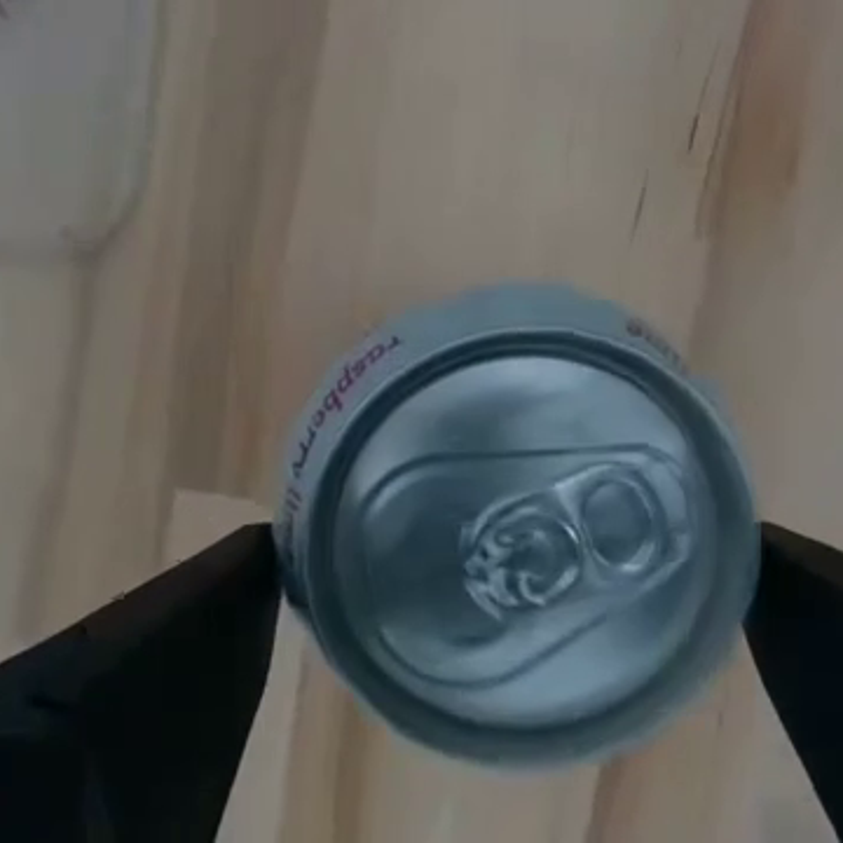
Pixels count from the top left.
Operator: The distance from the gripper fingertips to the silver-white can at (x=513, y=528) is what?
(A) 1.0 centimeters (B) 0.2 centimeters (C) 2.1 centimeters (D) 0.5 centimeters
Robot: C
